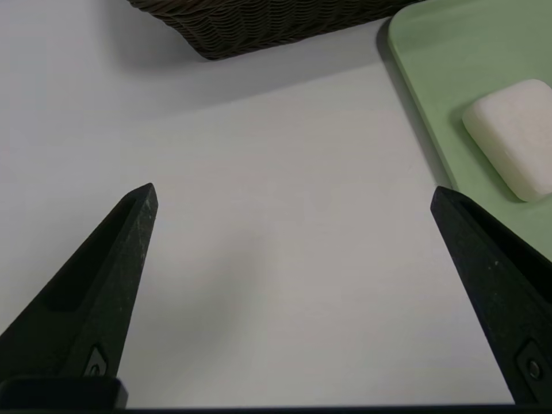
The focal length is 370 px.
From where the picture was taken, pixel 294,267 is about 11 in away.
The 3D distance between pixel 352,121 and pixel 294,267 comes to 5 in.
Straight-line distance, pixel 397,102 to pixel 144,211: 11 in.
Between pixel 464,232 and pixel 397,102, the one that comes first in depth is pixel 464,232.
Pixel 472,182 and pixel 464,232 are 8 in apart.
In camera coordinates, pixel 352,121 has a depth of 12 in.
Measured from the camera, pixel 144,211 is 4 in away.
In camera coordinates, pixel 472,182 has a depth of 11 in.
